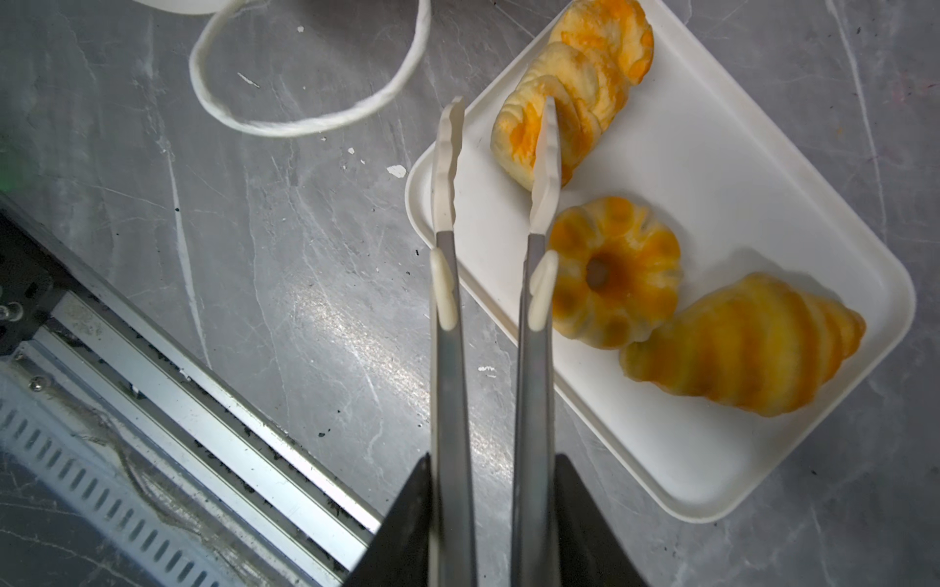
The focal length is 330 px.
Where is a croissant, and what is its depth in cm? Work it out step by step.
Location: (762, 341)
Edges: (720, 403), (767, 275)
Size in pixels = √((767 - 720)² + (403 - 275)²) = 136 px
Actual size ≈ 7.9 cm
Distance = focal length · actual size / size in pixels = 330 · 7.9 / 136 = 19.2 cm
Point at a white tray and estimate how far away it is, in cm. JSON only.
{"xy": [693, 151], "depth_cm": 23.2}
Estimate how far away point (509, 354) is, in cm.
23.6
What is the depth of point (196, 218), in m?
0.24
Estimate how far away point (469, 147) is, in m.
0.23
